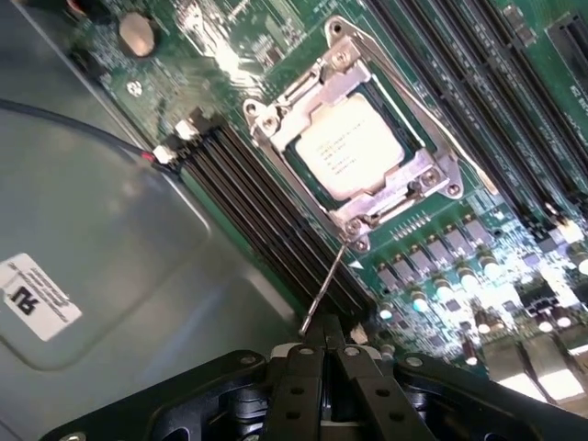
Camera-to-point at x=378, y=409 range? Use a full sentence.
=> In camera coordinates, the point at x=378, y=409 has a depth of 7.7 centimetres.
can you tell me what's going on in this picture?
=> a black gripper is reaching over a green circuit board with a processor in its metal socket and long black slots on either side, next to a grey metal surface.
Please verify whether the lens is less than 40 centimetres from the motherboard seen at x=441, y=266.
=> Yes
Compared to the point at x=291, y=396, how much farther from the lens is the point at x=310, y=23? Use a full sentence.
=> The offset in depth of the point at x=310, y=23 relative to the point at x=291, y=396 is 8.3 centimetres.
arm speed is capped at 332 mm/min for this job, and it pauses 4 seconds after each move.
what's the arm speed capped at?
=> the arm speed is capped at 332 mm/min.
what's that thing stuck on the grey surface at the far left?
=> a white label with black markings
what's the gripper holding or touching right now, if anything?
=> looks like the end of a thin metal lever
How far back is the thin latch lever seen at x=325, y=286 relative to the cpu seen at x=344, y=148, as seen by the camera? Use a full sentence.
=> From the viewpoint, the thin latch lever seen at x=325, y=286 is farther than the cpu seen at x=344, y=148 by approximately 3.8 centimetres.
